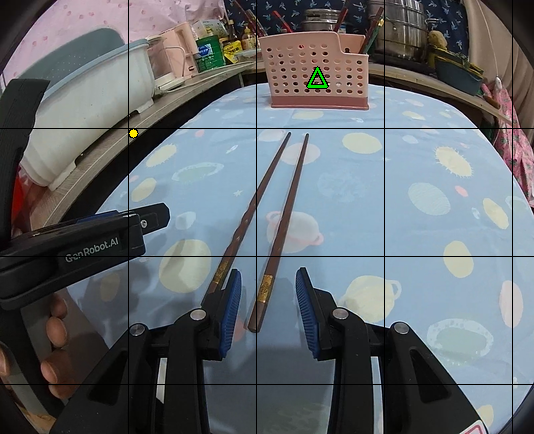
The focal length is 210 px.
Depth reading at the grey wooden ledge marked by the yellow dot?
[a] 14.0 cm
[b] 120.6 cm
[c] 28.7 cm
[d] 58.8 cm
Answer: [c]
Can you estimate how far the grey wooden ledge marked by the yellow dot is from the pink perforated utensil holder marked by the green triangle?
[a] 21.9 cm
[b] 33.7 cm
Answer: [b]
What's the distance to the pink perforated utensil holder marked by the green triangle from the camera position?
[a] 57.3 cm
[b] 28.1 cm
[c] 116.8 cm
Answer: [b]
